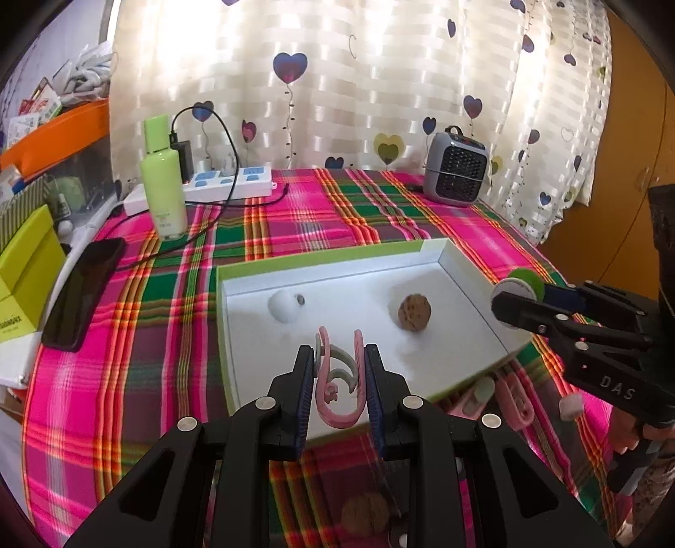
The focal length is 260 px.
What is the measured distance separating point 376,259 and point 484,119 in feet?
1.831

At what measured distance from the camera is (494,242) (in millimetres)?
365

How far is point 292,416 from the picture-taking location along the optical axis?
0.069 meters

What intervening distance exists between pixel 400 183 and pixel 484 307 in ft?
1.103

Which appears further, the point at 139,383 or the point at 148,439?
the point at 139,383

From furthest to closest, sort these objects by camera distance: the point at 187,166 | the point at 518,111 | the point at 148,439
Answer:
the point at 518,111 → the point at 187,166 → the point at 148,439

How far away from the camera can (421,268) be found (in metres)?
0.281

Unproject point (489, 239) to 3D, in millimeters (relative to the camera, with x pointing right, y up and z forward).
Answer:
(248, 77, 368)

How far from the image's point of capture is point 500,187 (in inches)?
24.80

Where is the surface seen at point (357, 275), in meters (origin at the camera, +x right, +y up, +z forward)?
(0.020, 0.012, 0.259)

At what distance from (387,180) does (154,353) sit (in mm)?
480

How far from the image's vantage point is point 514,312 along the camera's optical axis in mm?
129

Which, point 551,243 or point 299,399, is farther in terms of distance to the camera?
point 551,243

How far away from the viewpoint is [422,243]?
0.263m

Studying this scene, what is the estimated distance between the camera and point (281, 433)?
0.066m

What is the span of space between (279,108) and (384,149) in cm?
25.5

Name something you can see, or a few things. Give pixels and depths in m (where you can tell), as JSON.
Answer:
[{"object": "walnut", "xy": [414, 313], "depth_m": 0.204}, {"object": "green bottle", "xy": [163, 181], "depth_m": 0.223}, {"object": "pink clip", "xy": [338, 380]}, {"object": "grey heater", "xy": [456, 171], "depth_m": 0.384}, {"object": "black phone", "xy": [85, 291]}, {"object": "spool", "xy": [521, 283], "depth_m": 0.127}]

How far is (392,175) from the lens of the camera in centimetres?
50.6
